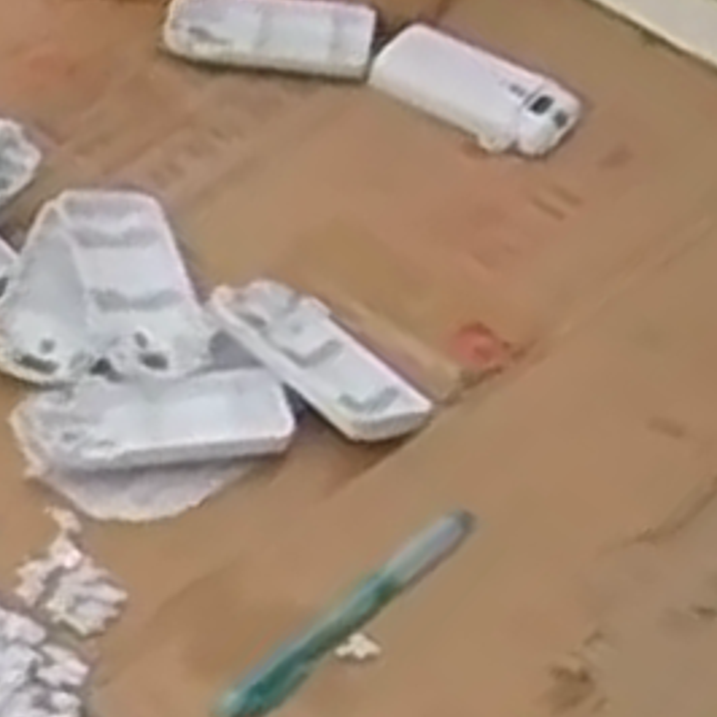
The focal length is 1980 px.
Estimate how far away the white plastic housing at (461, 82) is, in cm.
90.2
